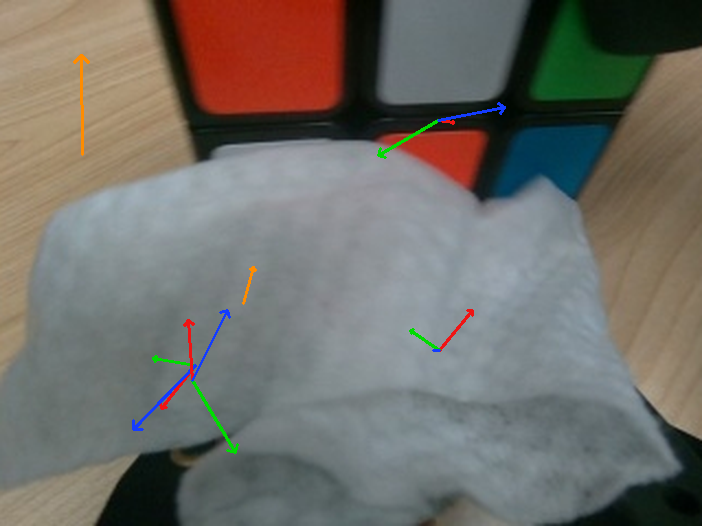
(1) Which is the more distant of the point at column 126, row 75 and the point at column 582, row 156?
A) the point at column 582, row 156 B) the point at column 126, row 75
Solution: B
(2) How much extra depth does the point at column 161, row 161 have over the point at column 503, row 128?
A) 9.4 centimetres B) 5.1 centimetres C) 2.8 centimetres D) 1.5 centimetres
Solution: A
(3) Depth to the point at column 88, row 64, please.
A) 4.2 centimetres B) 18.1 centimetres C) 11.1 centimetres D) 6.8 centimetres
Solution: B
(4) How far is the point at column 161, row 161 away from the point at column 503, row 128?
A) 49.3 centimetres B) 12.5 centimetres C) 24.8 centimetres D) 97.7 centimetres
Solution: B
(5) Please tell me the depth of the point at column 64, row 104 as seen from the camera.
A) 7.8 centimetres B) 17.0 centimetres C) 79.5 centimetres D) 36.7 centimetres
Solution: B
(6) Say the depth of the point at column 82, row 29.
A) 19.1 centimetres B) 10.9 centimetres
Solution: A
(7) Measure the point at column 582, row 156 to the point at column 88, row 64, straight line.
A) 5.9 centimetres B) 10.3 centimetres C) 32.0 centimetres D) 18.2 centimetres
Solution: D
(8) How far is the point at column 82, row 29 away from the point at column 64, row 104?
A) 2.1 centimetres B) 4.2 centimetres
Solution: B
